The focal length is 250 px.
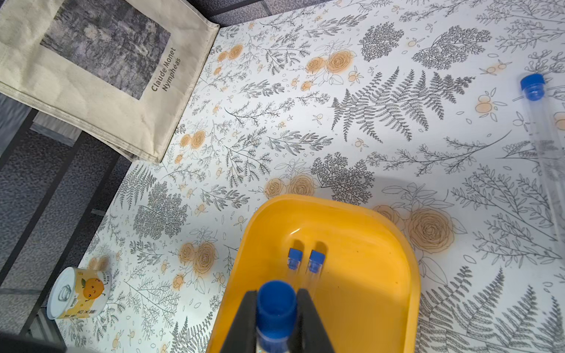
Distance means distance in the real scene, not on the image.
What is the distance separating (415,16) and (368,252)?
0.300 meters

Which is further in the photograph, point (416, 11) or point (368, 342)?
point (416, 11)

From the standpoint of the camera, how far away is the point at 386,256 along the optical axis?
252mm

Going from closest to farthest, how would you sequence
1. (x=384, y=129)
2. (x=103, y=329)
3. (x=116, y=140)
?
(x=384, y=129)
(x=103, y=329)
(x=116, y=140)

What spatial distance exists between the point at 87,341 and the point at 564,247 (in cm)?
63.5

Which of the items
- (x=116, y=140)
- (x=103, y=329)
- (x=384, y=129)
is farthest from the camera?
(x=116, y=140)

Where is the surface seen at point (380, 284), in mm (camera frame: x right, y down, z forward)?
(93, 95, 246)

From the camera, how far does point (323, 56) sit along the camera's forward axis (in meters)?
0.394

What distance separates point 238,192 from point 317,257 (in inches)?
6.36

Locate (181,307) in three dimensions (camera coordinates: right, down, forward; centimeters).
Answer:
(-14.3, 17.2, 35.5)

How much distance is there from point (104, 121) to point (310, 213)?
0.445 metres

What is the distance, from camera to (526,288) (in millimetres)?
202

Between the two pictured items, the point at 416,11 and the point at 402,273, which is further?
the point at 416,11

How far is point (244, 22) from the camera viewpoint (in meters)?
0.593

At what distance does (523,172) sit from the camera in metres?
0.226

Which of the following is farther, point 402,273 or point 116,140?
point 116,140

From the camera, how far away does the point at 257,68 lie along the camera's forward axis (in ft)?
1.535

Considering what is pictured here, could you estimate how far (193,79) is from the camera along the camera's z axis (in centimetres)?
55.9

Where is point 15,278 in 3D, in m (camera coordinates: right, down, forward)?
(-0.556, 0.196, 0.504)

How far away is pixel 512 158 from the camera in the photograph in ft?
0.765

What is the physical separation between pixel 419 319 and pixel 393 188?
0.370ft

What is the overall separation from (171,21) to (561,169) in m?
0.654

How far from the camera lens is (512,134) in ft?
0.784
